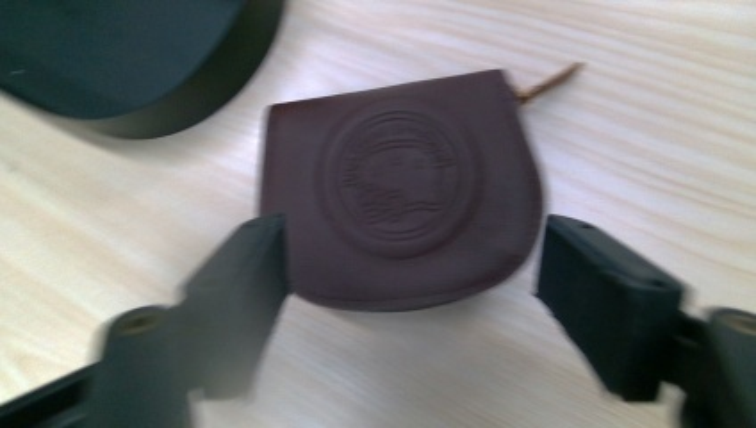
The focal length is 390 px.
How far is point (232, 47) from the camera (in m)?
0.17
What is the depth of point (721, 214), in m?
0.15
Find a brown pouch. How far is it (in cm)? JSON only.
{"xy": [402, 182], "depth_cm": 14.2}
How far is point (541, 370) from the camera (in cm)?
15.1
